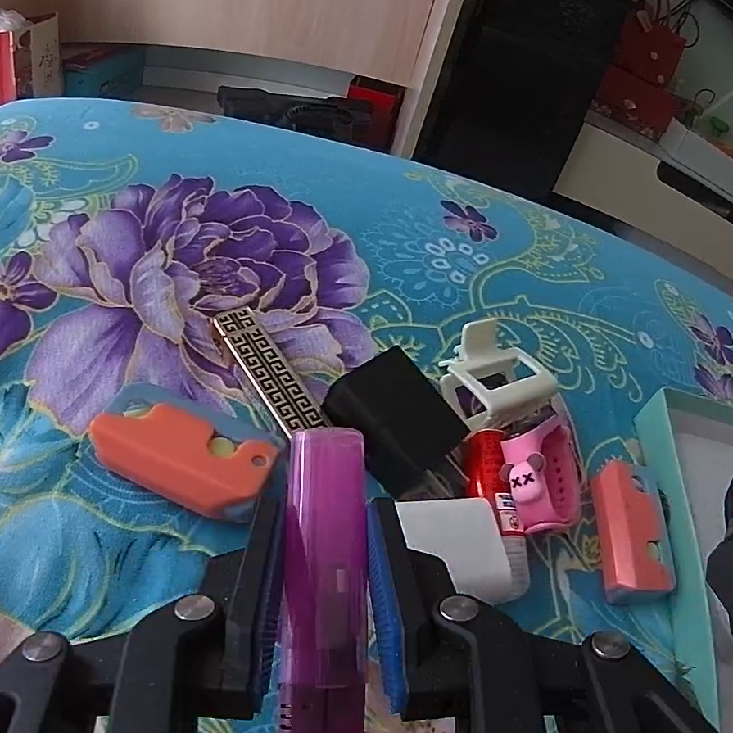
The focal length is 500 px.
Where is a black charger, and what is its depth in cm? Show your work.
Position in the image: (396, 418)
Edges: (353, 369), (437, 472)
Size in pixels = √((437 − 353)² + (472 − 369)²) = 133 px
Actual size ≈ 5.4 cm
Distance = focal length × actual size ÷ size in pixels = 500 × 5.4 ÷ 133 = 20.3 cm
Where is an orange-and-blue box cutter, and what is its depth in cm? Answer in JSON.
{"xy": [188, 458], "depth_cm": 17.3}
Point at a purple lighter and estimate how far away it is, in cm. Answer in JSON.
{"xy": [323, 564], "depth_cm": 10.5}
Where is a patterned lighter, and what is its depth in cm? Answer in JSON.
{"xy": [265, 376], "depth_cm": 21.4}
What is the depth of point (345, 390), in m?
0.20
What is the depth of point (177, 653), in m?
0.07
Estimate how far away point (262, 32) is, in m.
1.15
